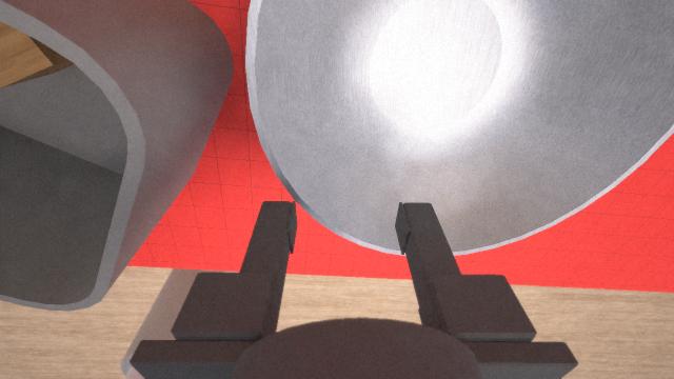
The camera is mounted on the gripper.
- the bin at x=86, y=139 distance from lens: 16 cm.
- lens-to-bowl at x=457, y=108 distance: 16 cm.
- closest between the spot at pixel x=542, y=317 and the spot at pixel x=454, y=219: The spot at pixel x=454, y=219.
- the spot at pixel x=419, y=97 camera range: 15 cm.
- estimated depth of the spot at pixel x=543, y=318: 155 cm.
